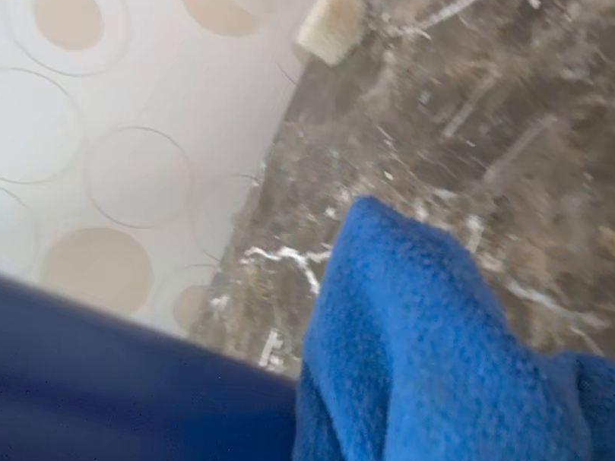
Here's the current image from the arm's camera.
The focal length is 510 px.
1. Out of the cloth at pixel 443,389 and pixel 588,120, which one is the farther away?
pixel 588,120
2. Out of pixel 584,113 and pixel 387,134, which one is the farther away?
pixel 387,134
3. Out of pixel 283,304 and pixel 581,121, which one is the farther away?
pixel 283,304
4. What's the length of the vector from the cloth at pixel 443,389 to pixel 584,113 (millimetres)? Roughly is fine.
roughly 157 mm
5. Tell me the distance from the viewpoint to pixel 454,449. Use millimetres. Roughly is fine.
roughly 68 mm
